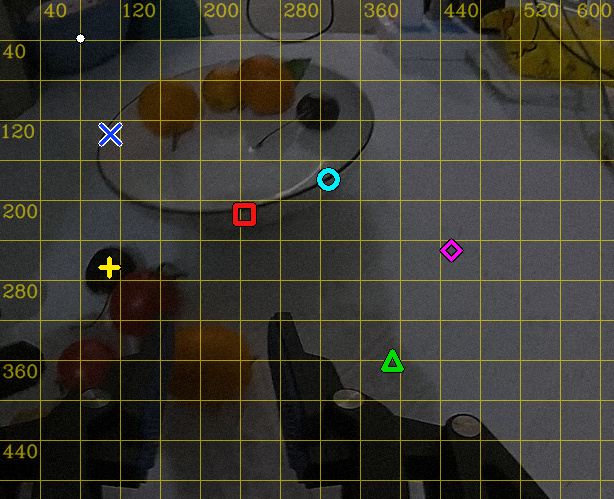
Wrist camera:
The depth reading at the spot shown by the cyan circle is 7.5 in.
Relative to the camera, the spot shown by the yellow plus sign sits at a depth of 6.8 in.
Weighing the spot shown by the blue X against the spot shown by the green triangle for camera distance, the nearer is the spot shown by the green triangle.
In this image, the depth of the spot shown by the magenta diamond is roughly 7.8 in.
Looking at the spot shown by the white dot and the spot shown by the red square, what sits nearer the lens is the spot shown by the red square.
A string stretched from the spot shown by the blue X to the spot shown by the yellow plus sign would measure 4.5 in.
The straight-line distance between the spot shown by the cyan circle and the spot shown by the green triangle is 3.5 in.
